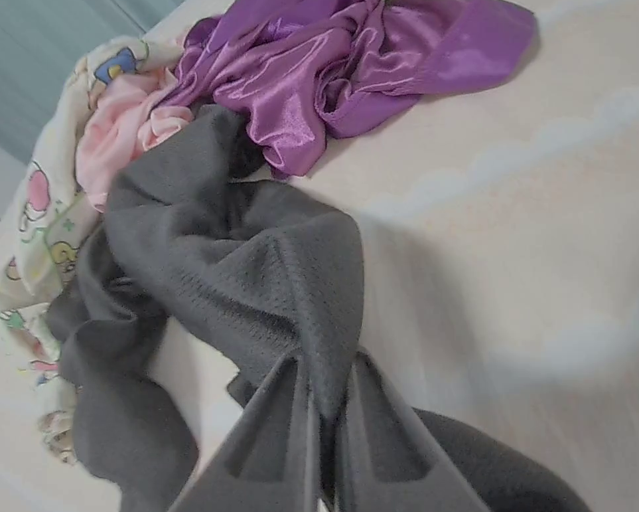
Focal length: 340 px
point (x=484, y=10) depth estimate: 0.13 m
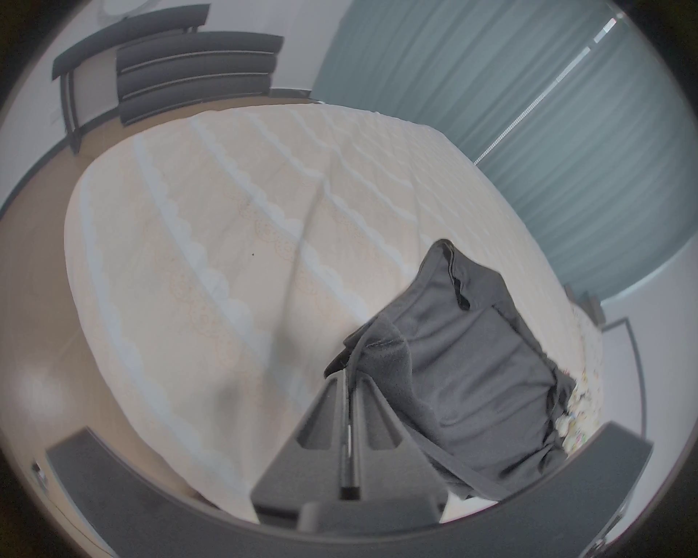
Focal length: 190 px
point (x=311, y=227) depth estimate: 0.17 m
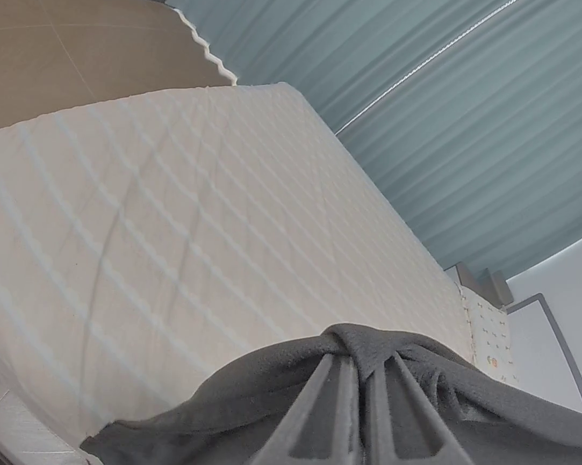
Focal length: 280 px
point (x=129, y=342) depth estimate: 0.38 m
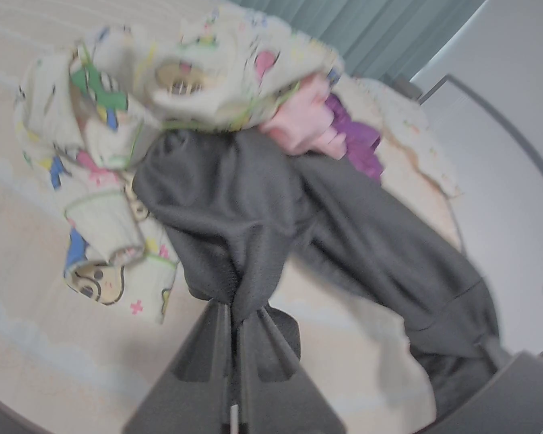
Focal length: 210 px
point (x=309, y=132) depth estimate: 0.18 m
